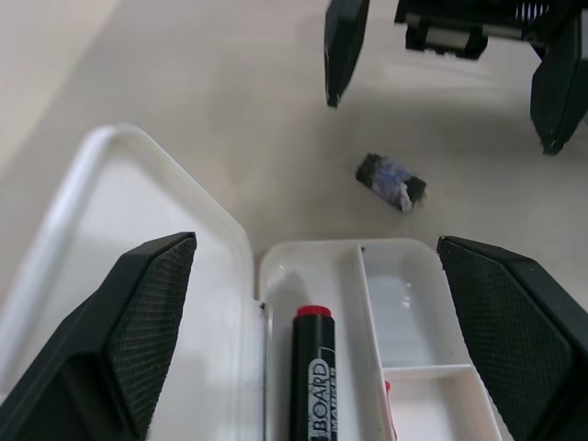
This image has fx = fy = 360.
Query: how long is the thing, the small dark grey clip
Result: 4.0 centimetres
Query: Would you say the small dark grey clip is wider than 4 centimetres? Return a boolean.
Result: False
